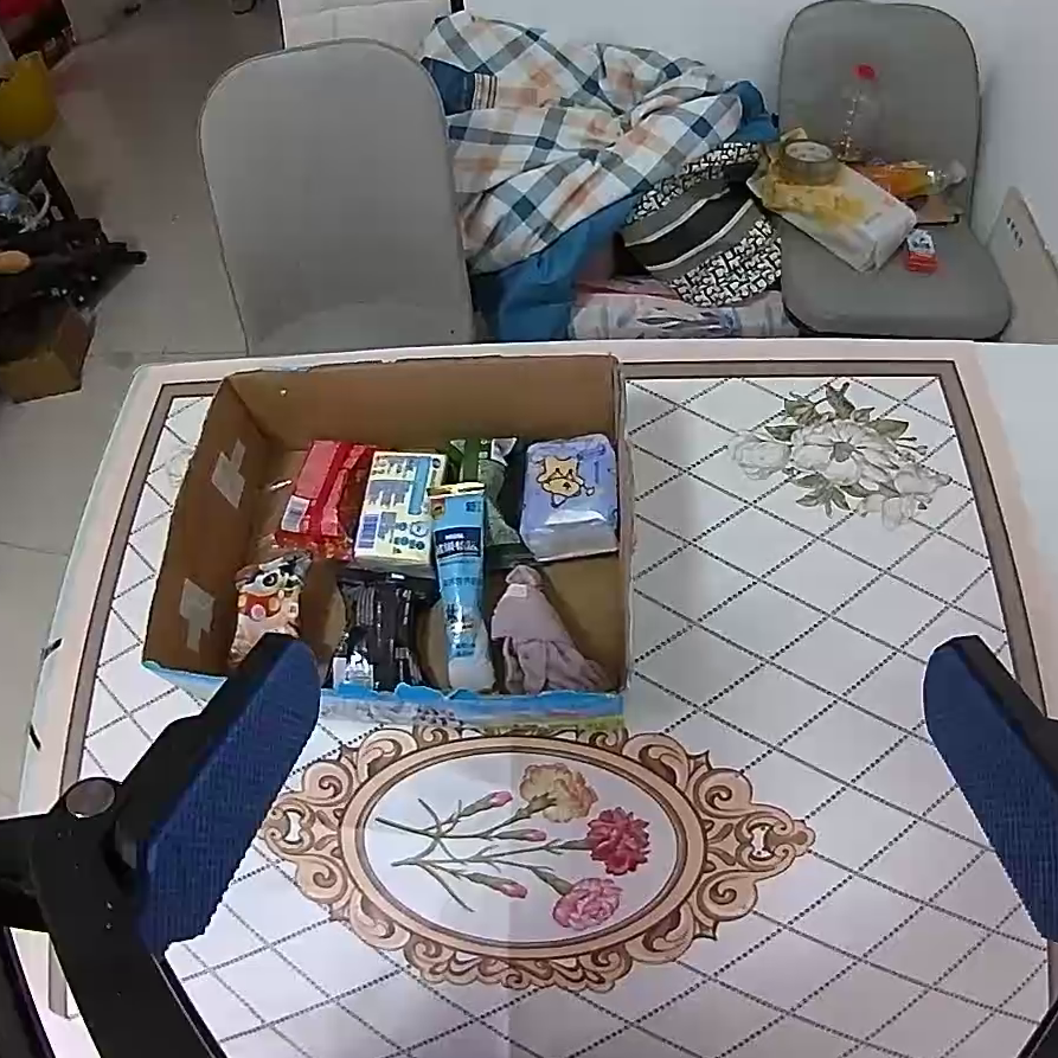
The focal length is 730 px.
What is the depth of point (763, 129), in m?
1.162
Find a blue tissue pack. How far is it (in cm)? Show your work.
Position in the image: (570, 510)
Edge pixels: (522, 499), (617, 495)
Span in pixels = √((617 − 522)² + (499 − 495)²) = 95 px
True span ≈ 7.1 cm
Depth = focal length × true span / span in pixels = 730 × 7.1 / 95 = 54.6 cm
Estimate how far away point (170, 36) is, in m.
2.959
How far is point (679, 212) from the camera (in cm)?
112.6
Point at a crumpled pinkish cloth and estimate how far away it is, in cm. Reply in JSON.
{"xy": [537, 627], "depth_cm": 48.7}
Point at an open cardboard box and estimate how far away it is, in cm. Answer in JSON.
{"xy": [205, 491], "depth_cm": 51.2}
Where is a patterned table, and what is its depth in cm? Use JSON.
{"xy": [860, 692], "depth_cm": 50.3}
